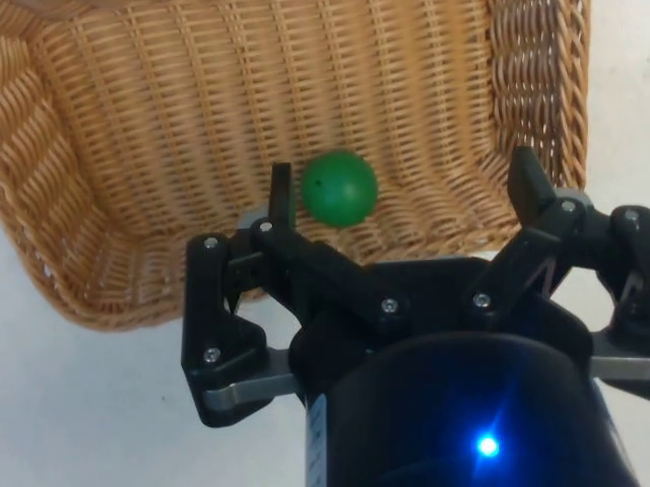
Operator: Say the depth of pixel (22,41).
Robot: Roughly 31.9 cm from the viewpoint.
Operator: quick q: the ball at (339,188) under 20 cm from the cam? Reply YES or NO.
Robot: NO
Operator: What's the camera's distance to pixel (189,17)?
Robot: Roughly 32.9 cm.
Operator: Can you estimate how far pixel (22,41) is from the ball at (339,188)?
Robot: I get 18.0 cm.
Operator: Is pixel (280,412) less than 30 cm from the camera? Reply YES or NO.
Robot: NO
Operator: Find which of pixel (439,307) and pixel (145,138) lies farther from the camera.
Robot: My answer is pixel (145,138).
